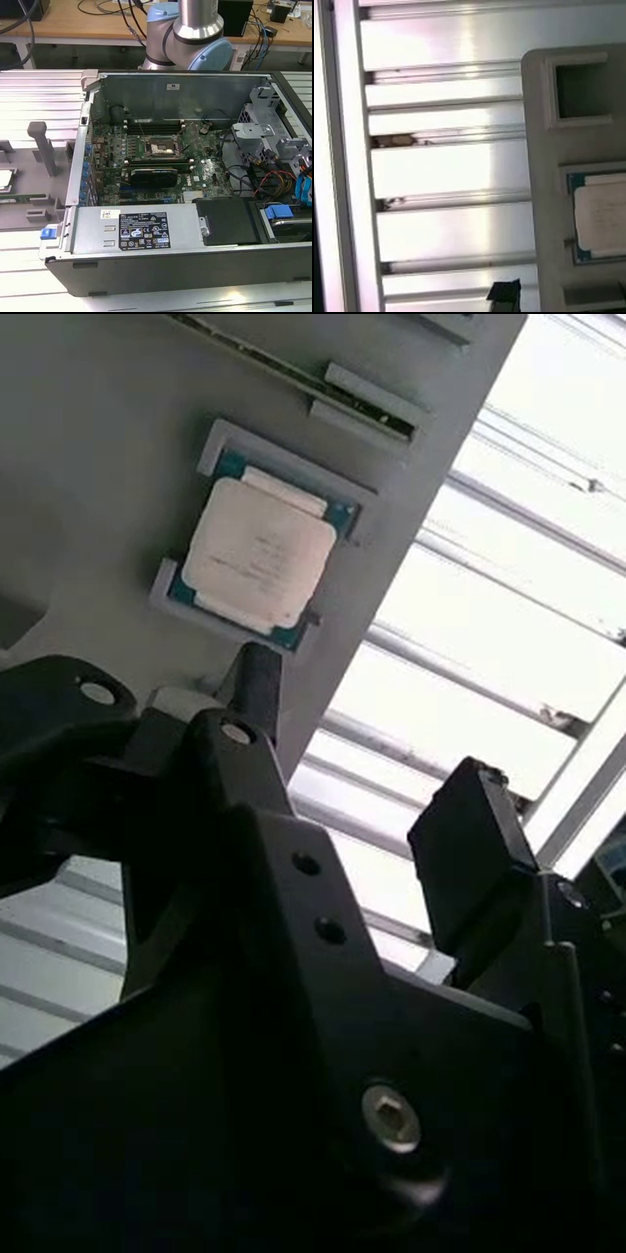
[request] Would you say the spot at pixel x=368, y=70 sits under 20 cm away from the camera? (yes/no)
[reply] No.
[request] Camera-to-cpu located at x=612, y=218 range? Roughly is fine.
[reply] About 27 cm.
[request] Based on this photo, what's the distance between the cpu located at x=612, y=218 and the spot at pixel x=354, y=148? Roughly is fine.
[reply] About 16 cm.
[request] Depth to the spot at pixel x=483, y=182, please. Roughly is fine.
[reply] About 30 cm.
